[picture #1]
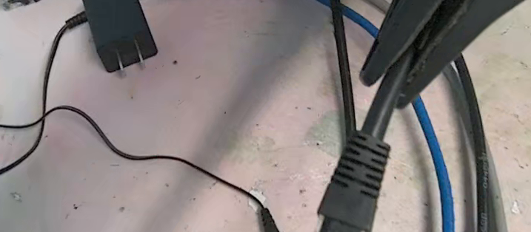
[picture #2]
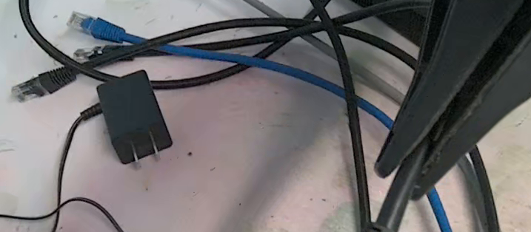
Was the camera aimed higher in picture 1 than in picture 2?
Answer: No.
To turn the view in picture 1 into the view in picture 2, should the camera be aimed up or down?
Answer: Up.
